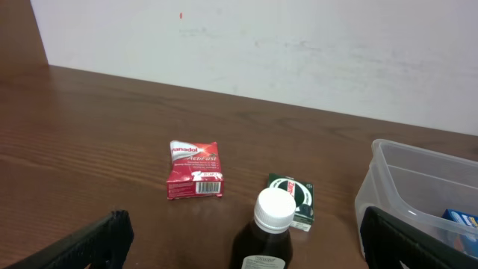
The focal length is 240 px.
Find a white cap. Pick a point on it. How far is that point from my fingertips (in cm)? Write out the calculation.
Where the fingertips would meet: at (238, 220), depth ≈ 9.5 cm
White cap: at (274, 210), depth ≈ 17.4 cm
Forward = object depth - fingertip depth = 17.4 - 9.5 = 7.9 cm
Right of the fingertips ≈ 2.5 cm
Down from the fingertips ≈ 2.0 cm
Distance = √(forward² + right² + down²) = √(7.9² + 2.5² + 2.0²) = 8.5 cm
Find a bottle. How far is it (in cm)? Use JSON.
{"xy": [263, 243], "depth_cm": 18.5}
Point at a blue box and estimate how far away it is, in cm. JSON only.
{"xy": [465, 242], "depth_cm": 21.4}
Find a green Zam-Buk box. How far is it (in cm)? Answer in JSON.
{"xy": [299, 189], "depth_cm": 31.7}
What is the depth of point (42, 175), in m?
0.315
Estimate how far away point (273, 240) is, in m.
0.182
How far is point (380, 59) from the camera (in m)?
0.524
